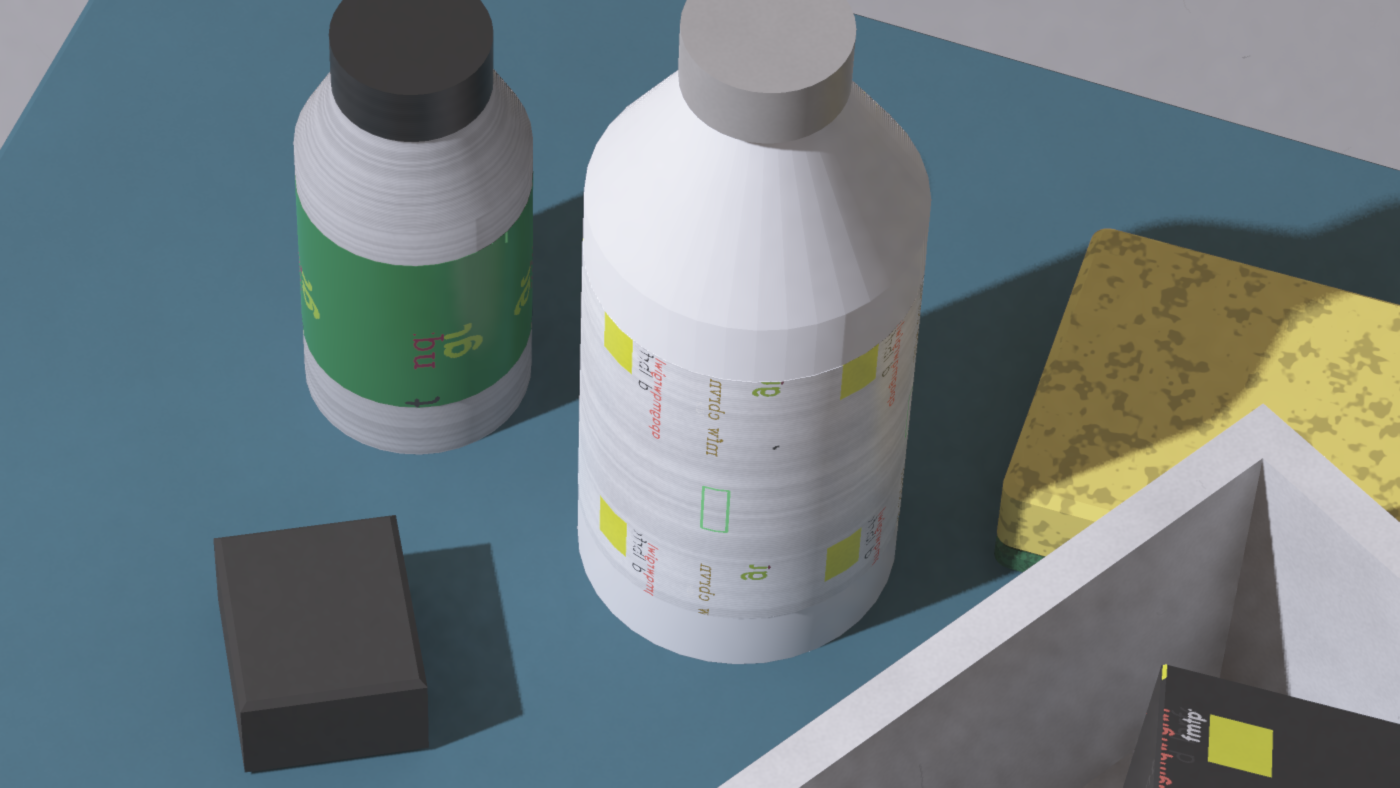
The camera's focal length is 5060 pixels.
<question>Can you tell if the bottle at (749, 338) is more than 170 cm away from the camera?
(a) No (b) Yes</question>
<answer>a</answer>
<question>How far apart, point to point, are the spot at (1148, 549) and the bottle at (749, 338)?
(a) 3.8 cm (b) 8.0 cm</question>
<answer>b</answer>
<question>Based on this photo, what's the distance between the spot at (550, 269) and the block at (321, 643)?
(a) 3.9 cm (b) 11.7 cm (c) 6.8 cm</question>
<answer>b</answer>
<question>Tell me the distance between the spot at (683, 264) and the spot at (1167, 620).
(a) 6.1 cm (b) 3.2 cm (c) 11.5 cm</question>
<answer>c</answer>
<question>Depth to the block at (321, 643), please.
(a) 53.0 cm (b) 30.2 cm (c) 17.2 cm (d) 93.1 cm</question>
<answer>d</answer>
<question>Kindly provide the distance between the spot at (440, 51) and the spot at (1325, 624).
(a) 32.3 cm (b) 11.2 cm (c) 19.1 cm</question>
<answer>c</answer>
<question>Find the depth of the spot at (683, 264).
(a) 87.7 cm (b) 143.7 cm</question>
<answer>a</answer>
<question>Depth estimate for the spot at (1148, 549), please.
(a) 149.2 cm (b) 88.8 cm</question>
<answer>b</answer>
